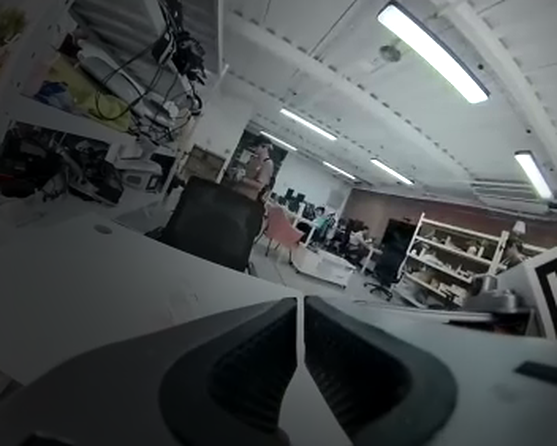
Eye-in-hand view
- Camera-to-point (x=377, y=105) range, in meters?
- 2.94 m
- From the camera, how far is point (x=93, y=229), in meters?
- 0.60 m
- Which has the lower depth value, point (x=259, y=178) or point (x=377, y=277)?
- point (x=259, y=178)
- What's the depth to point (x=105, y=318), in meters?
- 0.37 m
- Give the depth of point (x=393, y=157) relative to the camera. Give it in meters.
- 4.36 m
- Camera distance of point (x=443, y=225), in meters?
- 4.02 m
